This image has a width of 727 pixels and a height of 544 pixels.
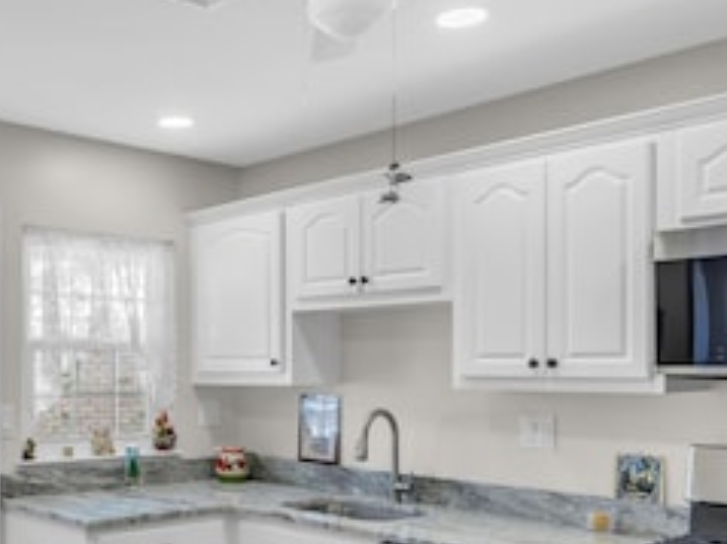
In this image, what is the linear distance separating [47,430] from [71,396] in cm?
19

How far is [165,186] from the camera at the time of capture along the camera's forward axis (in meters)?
4.39

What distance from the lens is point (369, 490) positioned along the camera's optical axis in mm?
3955

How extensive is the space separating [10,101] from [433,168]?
1.62 meters

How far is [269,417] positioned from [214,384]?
314 mm

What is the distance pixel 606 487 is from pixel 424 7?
1.70 metres

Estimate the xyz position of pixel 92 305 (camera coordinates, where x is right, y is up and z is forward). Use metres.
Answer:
(-1.22, -0.15, 3.98)

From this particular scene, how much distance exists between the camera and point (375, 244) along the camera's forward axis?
3.66 m

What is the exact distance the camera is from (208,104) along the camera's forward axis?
3.66 meters

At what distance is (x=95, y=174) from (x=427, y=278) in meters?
1.60

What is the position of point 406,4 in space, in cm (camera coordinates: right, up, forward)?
(9, 75, 282)

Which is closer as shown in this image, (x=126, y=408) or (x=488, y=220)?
(x=488, y=220)

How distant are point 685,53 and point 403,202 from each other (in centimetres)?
100

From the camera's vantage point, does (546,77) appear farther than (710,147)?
Yes

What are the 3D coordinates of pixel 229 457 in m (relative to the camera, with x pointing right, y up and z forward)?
(-0.64, -0.88, 4.28)

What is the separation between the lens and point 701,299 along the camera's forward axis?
2.89m

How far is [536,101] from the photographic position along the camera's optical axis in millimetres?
3717

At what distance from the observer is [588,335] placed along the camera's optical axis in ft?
10.0

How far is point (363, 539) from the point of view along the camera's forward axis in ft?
10.3

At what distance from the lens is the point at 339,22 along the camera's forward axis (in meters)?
1.93
